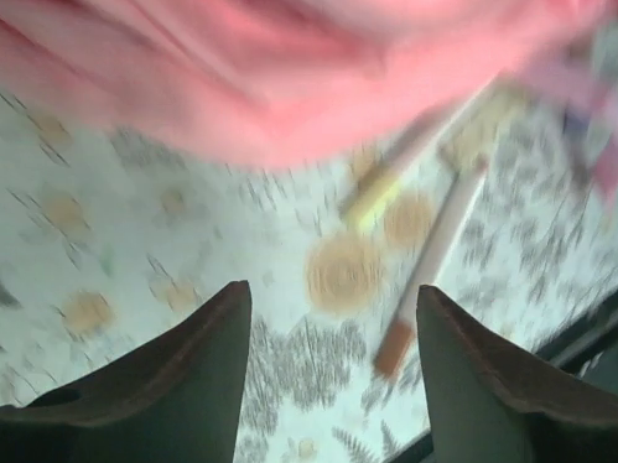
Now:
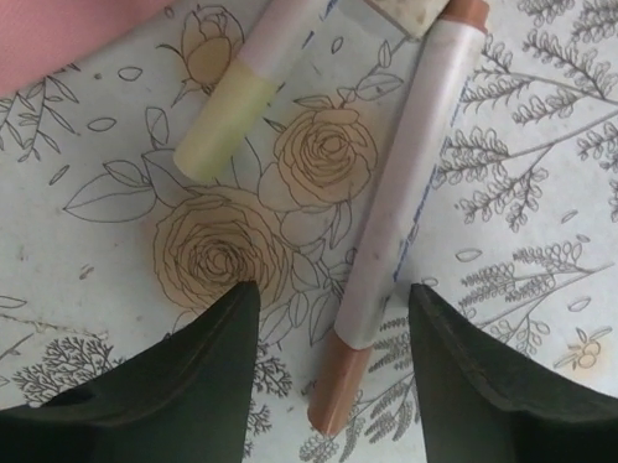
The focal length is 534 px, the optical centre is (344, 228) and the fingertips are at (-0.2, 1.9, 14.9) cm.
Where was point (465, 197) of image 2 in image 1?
[464, 252]
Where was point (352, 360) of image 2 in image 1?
[409, 337]
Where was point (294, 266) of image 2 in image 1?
[381, 281]
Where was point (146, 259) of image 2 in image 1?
[304, 272]
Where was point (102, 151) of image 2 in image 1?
[298, 209]
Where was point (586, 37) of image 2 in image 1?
[518, 182]
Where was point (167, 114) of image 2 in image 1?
[337, 192]
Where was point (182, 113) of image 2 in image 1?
[345, 194]
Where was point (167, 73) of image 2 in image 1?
[343, 173]
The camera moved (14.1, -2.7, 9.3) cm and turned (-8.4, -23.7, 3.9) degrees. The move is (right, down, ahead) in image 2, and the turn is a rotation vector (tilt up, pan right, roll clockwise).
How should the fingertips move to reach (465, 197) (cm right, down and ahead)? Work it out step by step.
Same point in image 1: (464, 252)
Lens distortion: small
Without the rotation = (464, 252) rotated by (8.4, 23.7, -3.9) degrees = (738, 150)
Shift in x = 738 - 465 = 273 px
Pixels from centre = 738 - 344 = 394 px
Depth = (focal length × move right - pixels from centre × move ahead) / shift = (534 × 14.1 - 394 × 9.3) / 273 = (7529.4 - 3664.2) / 273 = 3865.2 / 273 = 14.2 cm
Right of the camera = (x - centre x) × depth / focal length = (465 - 344) × 14.2 / 534 = 3.2 cm
Down from the camera = (y - centre y) × depth / focal length = (197 - 228) × 14.2 / 534 = -0.8 cm
From the fingertips = (right, down, depth) - fingertips = (3.2, -0.8, 14.2) - (-0.2, 1.9, 14.9) = (3.4, -2.7, -0.7) cm
Would closing now pinch that exact spot? no
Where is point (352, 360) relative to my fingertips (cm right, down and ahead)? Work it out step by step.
Same point in image 1: (409, 337)
Lens distortion: small
Without the rotation = (409, 337) rotated by (8.4, 23.7, -3.9) degrees = (662, 253)
Shift in x = 662 - 352 = 310 px
Pixels from centre = 662 - 344 = 318 px
Depth = (focal length × move right - pixels from centre × move ahead) / shift = (534 × 14.1 - 318 × 9.3) / 310 = (7529.4 - 2957.4) / 310 = 4572 / 310 = 14.7 cm
Right of the camera = (x - centre x) × depth / focal length = (352 - 344) × 14.7 / 534 = 0.2 cm
Down from the camera = (y - centre y) × depth / focal length = (360 - 228) × 14.7 / 534 = 3.6 cm
From the fingertips = (right, down, depth) - fingertips = (0.2, 3.6, 14.7) - (-0.2, 1.9, 14.9) = (0.4, 1.7, -0.2) cm
Would closing now pinch that exact spot? yes
